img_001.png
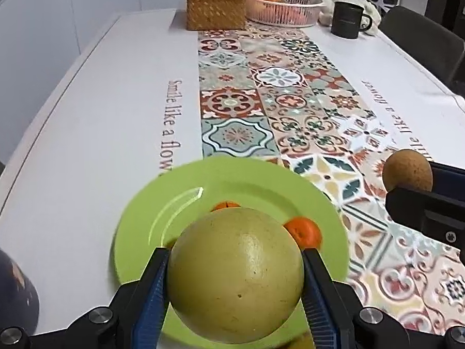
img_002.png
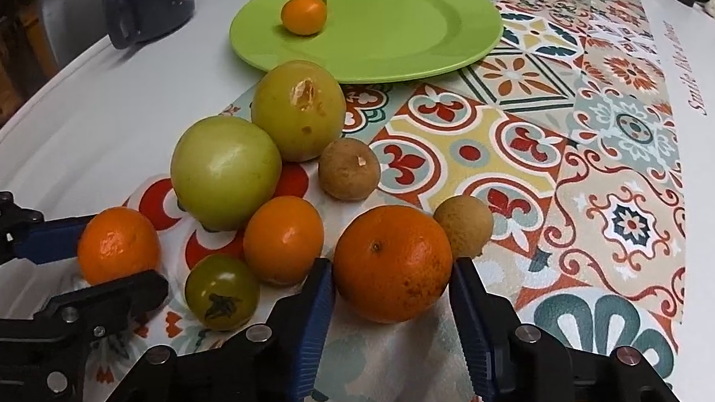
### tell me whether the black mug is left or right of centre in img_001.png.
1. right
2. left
1.

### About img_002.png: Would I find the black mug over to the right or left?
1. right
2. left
2.

